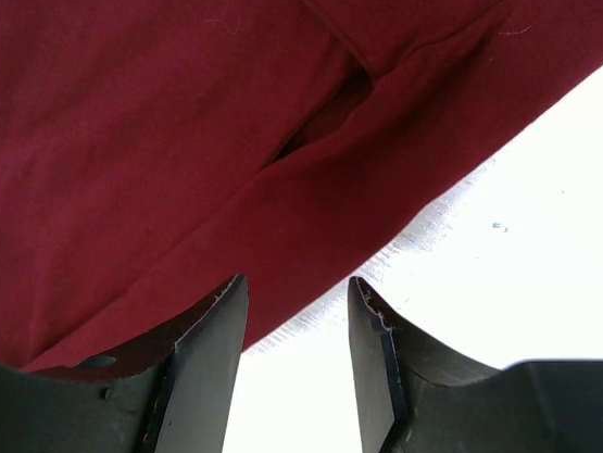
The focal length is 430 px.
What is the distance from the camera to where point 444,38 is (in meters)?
0.155

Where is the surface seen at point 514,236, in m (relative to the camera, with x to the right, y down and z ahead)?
(0.091, 0.004, 0.178)

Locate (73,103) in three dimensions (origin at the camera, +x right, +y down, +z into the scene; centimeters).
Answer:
(-11.4, -6.1, 21.6)

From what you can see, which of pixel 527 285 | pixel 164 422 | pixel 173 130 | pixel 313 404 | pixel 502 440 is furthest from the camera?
pixel 313 404

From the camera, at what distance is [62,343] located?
0.267 metres

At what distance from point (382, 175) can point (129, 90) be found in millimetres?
126

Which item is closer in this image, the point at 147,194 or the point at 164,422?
the point at 164,422

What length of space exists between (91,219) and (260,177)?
0.108 meters

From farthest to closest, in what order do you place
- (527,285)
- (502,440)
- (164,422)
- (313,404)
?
(313,404), (527,285), (164,422), (502,440)

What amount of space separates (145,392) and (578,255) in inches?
7.02

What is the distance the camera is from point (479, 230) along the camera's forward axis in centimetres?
18.2

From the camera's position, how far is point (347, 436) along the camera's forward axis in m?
0.242

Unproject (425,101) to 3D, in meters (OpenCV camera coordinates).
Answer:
(0.048, -0.048, 0.165)

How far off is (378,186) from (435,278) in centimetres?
5.2

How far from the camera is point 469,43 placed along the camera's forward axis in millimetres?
152

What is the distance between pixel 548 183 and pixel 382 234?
7.0cm

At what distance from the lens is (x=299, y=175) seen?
19.0 cm

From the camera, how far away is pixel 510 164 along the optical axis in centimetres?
16.9

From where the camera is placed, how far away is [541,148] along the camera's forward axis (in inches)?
6.46

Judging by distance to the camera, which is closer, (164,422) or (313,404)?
(164,422)

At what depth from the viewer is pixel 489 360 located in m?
0.200

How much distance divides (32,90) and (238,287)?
6.74 inches

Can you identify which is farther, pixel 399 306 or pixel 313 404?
pixel 313 404
